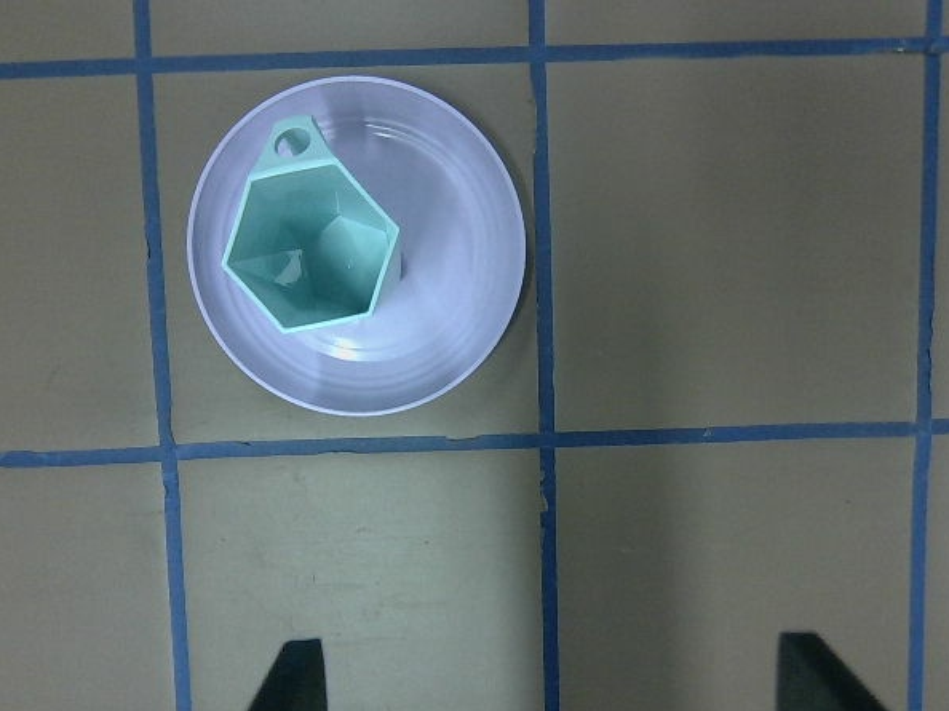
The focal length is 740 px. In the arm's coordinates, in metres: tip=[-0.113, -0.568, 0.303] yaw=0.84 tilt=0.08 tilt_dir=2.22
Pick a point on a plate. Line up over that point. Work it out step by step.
Plate: pixel (414, 152)
Going straight down, the gripper lands at: (504, 458)
Gap right in the picture ≈ -0.052 m
Gap up in the picture ≈ 0.191 m
Picture right, in the arm's axes = (cos(yaw), sin(yaw)) = (cos(0.84), sin(0.84)) = (0.667, 0.745)
Picture up, in the arm's axes = (-sin(yaw), cos(yaw)) = (-0.745, 0.667)
Move = gap right × picture right + gap up × picture up = -0.052 × (0.667, 0.745) + 0.191 × (-0.745, 0.667) = (-0.177, 0.089) m
Goal = tip + move = (-0.113, -0.568) + (-0.177, 0.089) = (-0.290, -0.479) m
Length of the move = √((-0.177)² + 0.089²) = 0.198 m
Lined up to begin with (within 0.02 m)? 0.198 ≥ 0.02, so no
